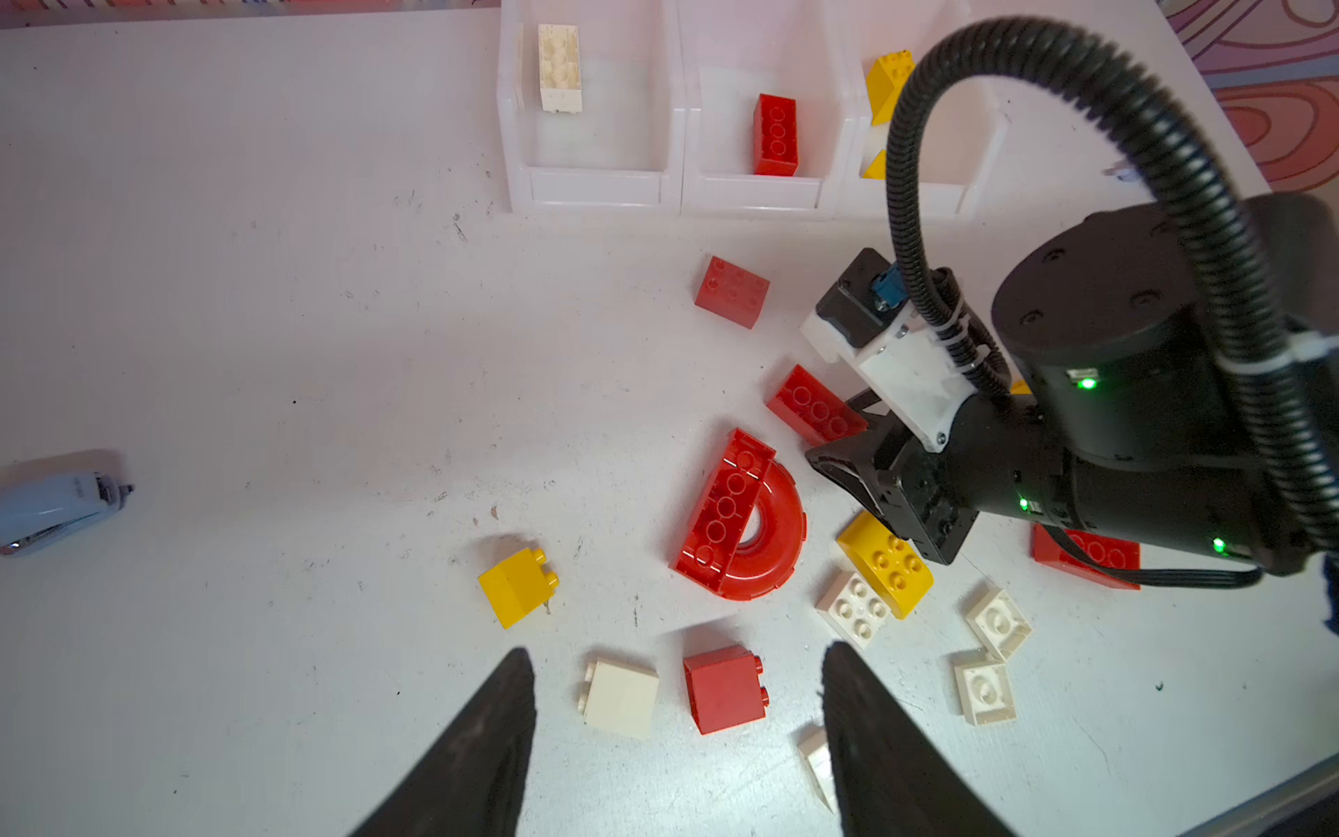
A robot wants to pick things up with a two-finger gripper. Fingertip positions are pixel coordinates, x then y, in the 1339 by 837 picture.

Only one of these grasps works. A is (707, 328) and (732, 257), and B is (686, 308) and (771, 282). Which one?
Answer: A

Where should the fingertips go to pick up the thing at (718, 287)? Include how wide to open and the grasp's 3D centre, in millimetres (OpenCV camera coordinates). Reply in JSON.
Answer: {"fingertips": [[686, 284], [773, 299]], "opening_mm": 69, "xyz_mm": [45, -86, 361]}

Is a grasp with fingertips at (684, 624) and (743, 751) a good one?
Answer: Yes

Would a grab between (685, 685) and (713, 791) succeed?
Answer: No

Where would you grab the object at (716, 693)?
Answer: [[712, 632], [732, 736]]

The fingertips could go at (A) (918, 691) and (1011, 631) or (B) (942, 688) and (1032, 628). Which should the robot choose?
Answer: B

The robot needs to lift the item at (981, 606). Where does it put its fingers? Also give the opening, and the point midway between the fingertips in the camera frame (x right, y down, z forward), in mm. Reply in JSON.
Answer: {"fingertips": [[932, 676], [1027, 603]], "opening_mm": 89, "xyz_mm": [211, 145, 319]}

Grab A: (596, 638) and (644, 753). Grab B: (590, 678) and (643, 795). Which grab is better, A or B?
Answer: A

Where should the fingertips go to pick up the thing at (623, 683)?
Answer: [[605, 747], [628, 642]]

